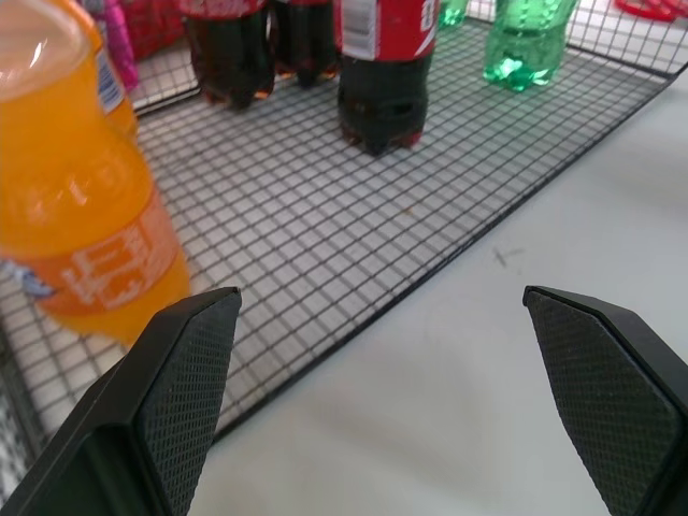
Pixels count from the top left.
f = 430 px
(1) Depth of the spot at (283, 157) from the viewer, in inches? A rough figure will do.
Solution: Approximately 11in
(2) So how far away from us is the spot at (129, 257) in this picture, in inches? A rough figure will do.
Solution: Approximately 6in
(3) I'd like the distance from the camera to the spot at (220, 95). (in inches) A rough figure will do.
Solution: Approximately 12in
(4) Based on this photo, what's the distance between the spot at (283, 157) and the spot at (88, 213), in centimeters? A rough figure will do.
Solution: Approximately 16cm
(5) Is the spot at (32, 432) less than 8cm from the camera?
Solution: No
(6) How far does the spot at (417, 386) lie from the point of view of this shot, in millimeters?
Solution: Approximately 180mm
